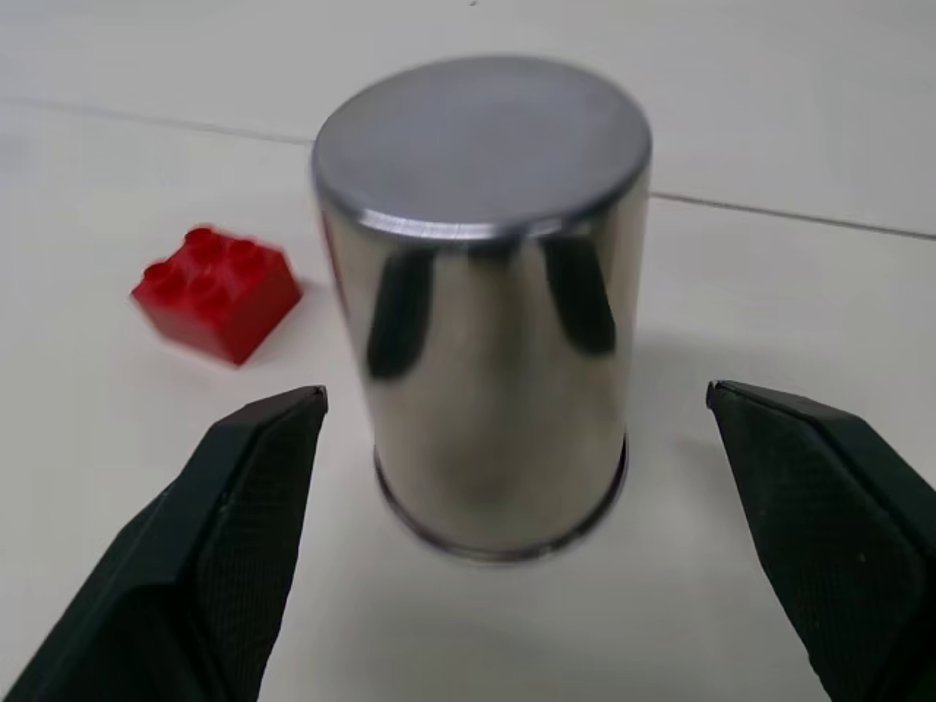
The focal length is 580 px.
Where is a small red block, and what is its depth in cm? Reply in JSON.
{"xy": [223, 291], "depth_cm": 16.6}
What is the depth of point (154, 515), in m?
0.062
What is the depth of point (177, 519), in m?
0.062
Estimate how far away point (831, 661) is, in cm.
6.9
